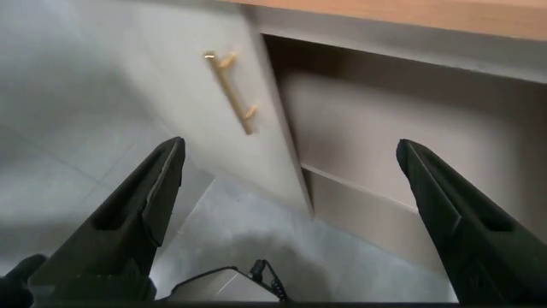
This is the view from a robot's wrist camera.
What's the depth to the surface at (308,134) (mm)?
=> 591
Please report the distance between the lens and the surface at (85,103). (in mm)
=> 561
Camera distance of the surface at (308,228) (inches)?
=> 34.4
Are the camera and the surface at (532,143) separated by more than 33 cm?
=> yep
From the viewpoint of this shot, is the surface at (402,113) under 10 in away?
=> nope
